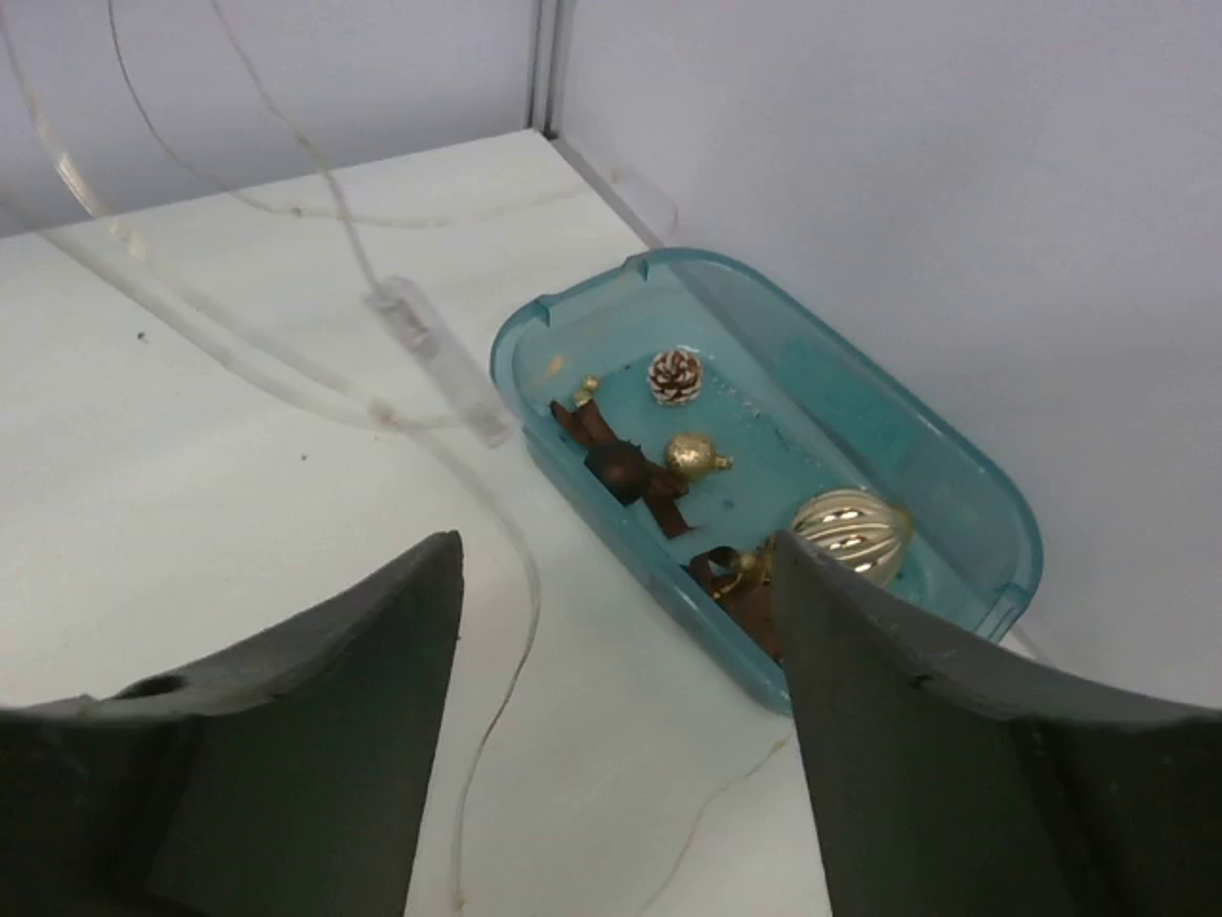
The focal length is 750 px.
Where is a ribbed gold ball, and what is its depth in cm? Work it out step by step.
Position in the image: (850, 530)
Opposite edges: (811, 502), (904, 554)
Size in the image = sqrt((904 - 811)**2 + (554 - 502)**2) = 107 px
Actual size ~ 6.8 cm
Distance = focal length * actual size / size in the image = 750 * 6.8 / 107 = 47.7 cm
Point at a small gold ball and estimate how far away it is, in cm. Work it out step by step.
Position in the image: (694, 455)
Opposite edges: (673, 437), (709, 474)
Size in the image = sqrt((709 - 673)**2 + (474 - 437)**2) = 52 px
Actual size ~ 3.8 cm
Distance = focal length * actual size / size in the image = 750 * 3.8 / 52 = 54.8 cm
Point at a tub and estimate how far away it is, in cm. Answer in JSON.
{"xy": [955, 459], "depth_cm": 52.7}
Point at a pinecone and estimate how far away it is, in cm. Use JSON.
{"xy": [676, 375], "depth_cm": 58.2}
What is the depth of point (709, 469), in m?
0.55
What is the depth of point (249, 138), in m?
0.68
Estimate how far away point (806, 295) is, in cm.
60.8
